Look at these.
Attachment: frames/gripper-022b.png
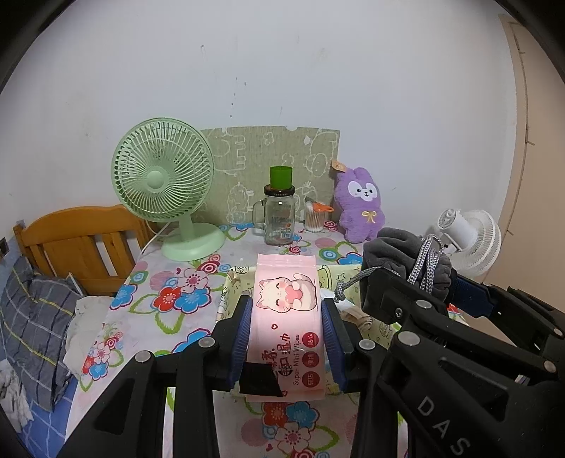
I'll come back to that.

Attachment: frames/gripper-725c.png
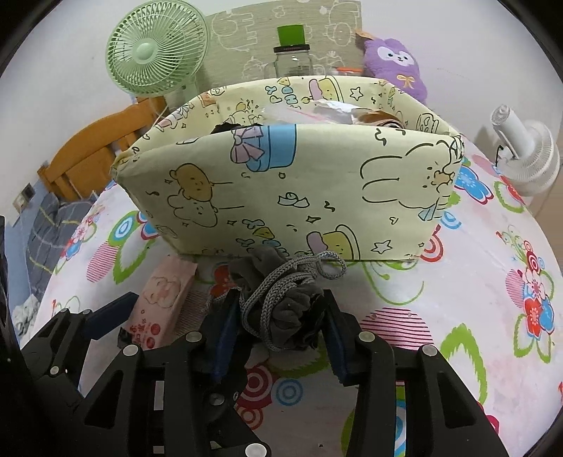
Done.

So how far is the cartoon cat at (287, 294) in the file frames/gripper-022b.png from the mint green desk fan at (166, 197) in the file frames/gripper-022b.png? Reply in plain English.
Straight-line distance, the cartoon cat at (287, 294) in the file frames/gripper-022b.png to the mint green desk fan at (166, 197) in the file frames/gripper-022b.png: 13.5 inches.

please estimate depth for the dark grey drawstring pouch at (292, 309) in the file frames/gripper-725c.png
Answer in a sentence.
Relative to the camera, the dark grey drawstring pouch at (292, 309) in the file frames/gripper-725c.png sits at a depth of 3.7 inches.

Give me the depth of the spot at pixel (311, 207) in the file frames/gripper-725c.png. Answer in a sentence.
The depth of the spot at pixel (311, 207) in the file frames/gripper-725c.png is 4.2 inches.

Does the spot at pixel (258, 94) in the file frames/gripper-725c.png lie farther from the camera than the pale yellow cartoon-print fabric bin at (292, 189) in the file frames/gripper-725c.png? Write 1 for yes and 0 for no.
1

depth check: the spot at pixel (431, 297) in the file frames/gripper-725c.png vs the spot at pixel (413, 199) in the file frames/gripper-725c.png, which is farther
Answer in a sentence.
Between the spot at pixel (413, 199) in the file frames/gripper-725c.png and the spot at pixel (431, 297) in the file frames/gripper-725c.png, the one that lies farther from the camera is the spot at pixel (431, 297) in the file frames/gripper-725c.png.

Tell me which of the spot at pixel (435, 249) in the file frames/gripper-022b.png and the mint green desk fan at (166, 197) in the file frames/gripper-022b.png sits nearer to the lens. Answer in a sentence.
Out of the spot at pixel (435, 249) in the file frames/gripper-022b.png and the mint green desk fan at (166, 197) in the file frames/gripper-022b.png, closest to the camera is the spot at pixel (435, 249) in the file frames/gripper-022b.png.

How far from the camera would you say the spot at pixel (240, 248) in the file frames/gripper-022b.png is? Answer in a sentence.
As far as I can tell, the spot at pixel (240, 248) in the file frames/gripper-022b.png is 20.9 inches from the camera.

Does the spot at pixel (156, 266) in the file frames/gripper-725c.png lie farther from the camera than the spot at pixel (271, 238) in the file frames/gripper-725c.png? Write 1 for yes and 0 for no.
1

